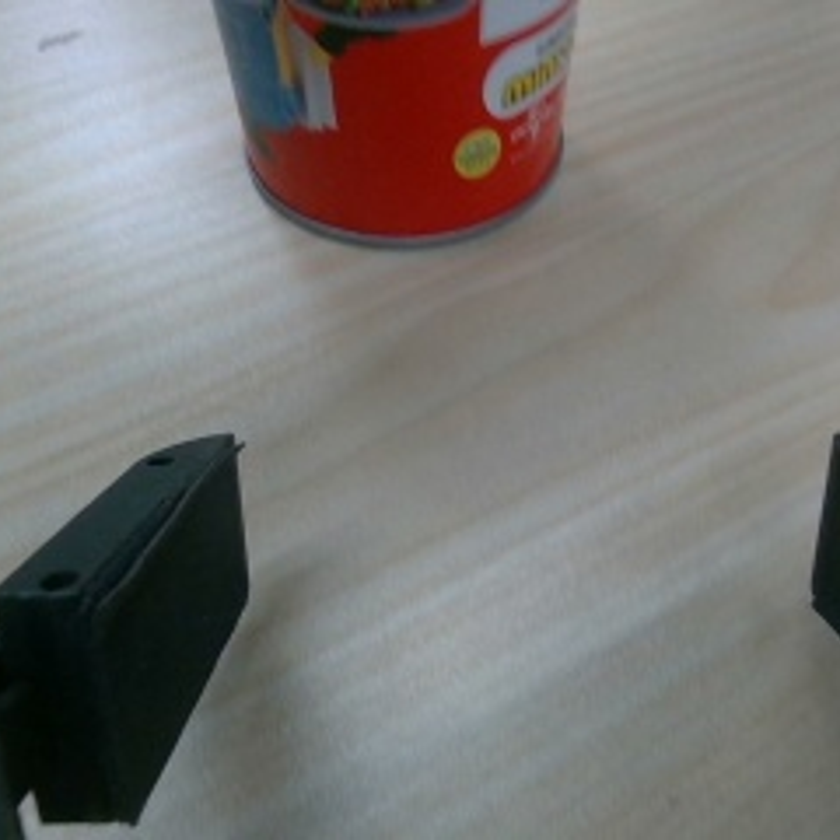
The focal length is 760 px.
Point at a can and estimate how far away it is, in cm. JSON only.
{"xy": [400, 92], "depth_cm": 12.2}
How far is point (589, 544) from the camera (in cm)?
12.0
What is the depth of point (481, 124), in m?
0.13
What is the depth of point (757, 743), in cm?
10.5
